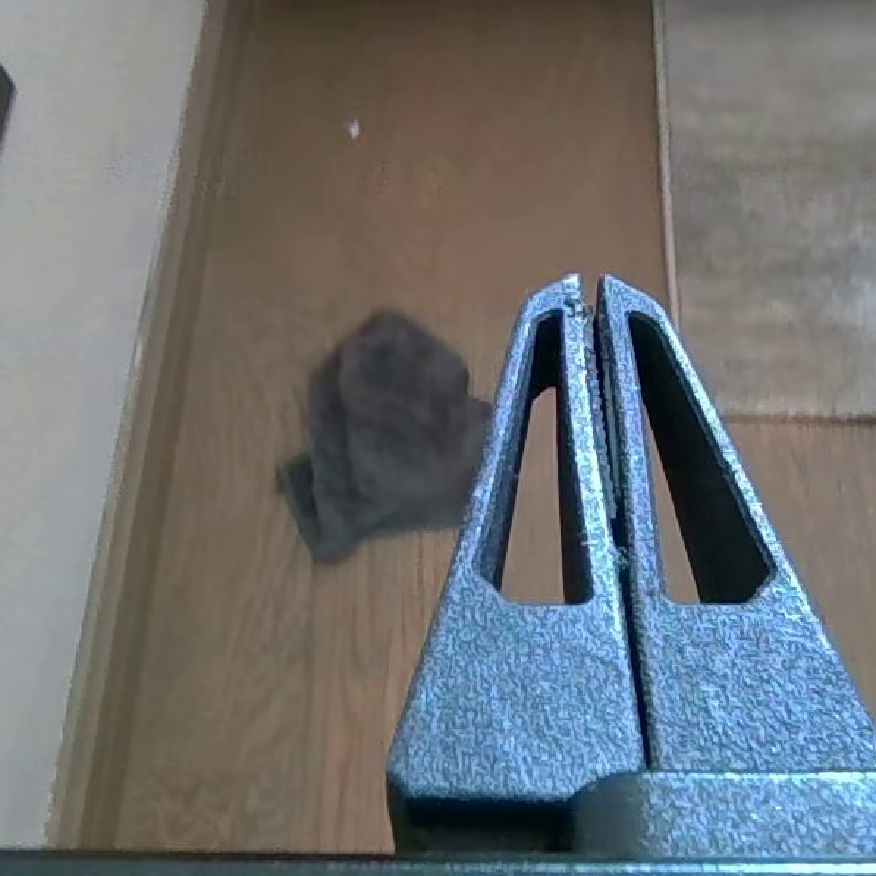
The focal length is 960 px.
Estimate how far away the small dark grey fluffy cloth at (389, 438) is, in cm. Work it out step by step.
True size ≈ 18.8 cm
Opposite edges: (351, 551), (427, 330)
Size in the image = √((427 − 351)² + (551 − 330)²) = 234 px
Depth = focal length × true size ÷ size in the image = 960 × 18.8 ÷ 234 = 77.1 cm
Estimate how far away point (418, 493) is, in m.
0.739
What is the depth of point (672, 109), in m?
0.880
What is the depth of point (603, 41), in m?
0.914
